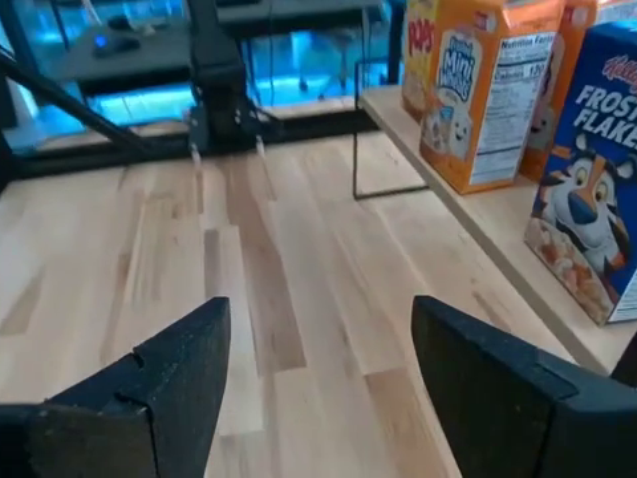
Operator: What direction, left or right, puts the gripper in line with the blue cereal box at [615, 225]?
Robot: Confirmed: right.
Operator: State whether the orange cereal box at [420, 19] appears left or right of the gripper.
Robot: Should be right.
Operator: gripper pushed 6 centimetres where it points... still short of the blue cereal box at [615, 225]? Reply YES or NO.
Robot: YES
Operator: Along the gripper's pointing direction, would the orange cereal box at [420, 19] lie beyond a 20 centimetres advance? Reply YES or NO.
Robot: YES
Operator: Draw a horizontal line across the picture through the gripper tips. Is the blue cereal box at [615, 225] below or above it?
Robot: The blue cereal box at [615, 225] appears above the gripper tips in the picture.
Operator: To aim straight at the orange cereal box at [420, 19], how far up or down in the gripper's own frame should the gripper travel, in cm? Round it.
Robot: A correction of 10 centimetres up.
